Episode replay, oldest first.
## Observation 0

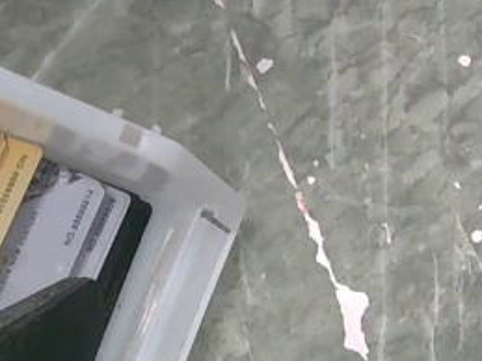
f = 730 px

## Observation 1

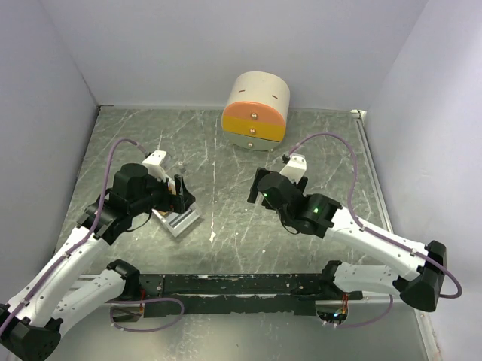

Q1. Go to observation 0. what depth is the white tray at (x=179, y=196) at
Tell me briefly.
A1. The depth is 28.8 cm.

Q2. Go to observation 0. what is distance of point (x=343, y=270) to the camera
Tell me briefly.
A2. Roughly 35.5 cm from the viewpoint.

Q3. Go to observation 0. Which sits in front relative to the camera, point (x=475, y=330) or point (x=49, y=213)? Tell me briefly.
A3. Point (x=49, y=213), by the look of it.

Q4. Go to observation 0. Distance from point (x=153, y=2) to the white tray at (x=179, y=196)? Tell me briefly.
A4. I'd say 11.1 cm.

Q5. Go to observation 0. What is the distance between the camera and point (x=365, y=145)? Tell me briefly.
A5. That's 36.6 cm.

